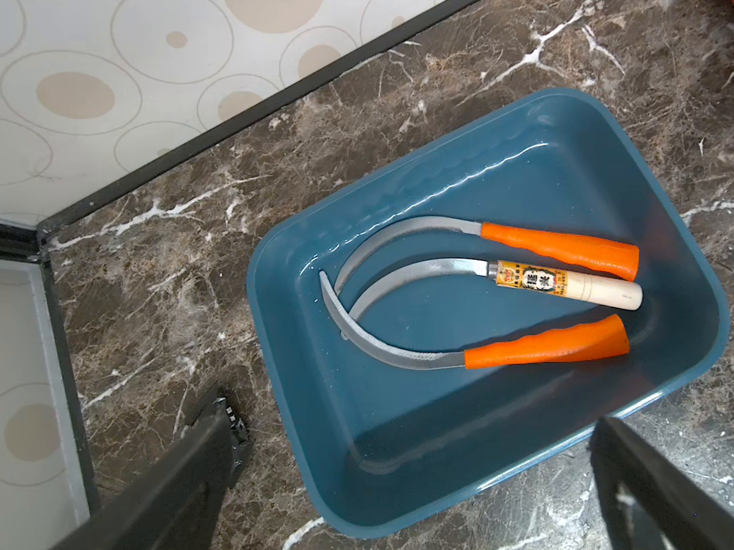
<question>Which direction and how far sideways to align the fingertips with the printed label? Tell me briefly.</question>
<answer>Close to 10.0 cm right.</answer>
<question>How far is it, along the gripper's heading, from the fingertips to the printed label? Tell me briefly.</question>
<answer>Looks like 22.2 cm.</answer>
